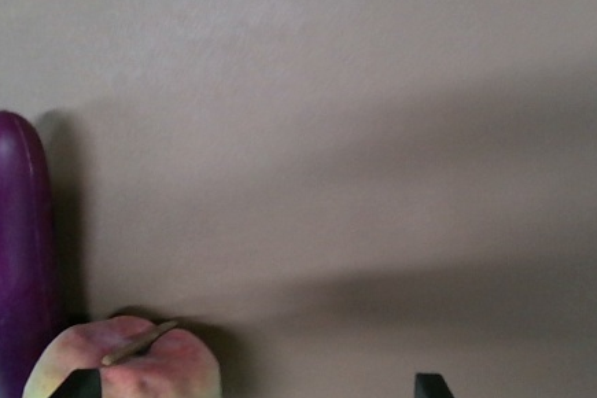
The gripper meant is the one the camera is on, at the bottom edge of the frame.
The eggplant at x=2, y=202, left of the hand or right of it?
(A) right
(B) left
B
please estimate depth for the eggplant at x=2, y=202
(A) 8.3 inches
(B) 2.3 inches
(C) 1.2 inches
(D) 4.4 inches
A
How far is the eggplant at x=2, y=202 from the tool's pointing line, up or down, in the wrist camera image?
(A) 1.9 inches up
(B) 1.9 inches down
A
